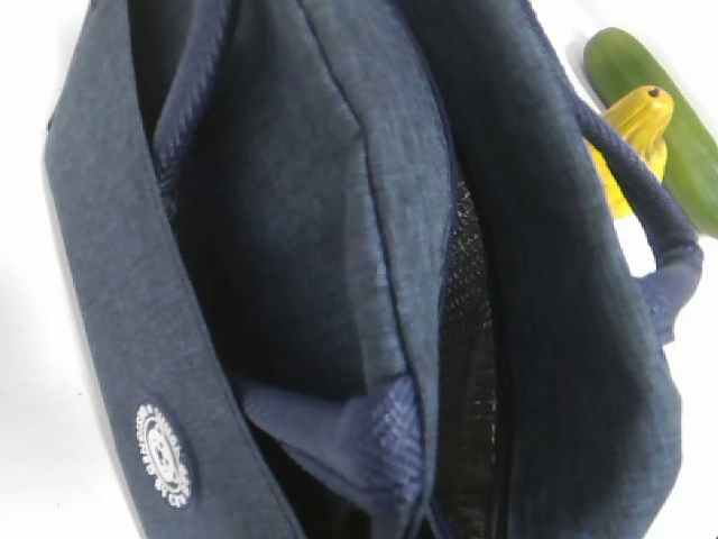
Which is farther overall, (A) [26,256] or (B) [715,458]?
(B) [715,458]

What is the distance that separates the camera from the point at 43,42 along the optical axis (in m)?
0.299

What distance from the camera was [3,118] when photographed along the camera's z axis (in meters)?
0.283

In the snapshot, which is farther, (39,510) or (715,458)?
(715,458)

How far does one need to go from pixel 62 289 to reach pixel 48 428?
0.210 ft

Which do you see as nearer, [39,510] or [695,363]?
[39,510]

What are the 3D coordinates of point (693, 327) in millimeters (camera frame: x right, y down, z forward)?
(242, 55, 404)

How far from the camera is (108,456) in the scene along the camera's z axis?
0.253 meters

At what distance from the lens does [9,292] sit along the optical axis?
0.855ft

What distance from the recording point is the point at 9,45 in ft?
0.961

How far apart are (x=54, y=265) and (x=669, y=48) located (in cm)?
51.1

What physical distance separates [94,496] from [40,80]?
21.0 cm

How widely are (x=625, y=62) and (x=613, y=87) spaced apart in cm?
2.7

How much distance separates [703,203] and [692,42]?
17.8 cm

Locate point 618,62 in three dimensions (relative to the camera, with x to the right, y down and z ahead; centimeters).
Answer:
(20.9, -15.3, 44.9)

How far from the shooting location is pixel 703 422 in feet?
1.248

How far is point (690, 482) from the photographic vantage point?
0.361 m

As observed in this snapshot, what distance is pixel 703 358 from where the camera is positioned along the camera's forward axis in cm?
39.6

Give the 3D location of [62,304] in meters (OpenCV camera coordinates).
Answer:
(-0.142, 0.025, 0.266)

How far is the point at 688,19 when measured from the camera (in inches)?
20.35
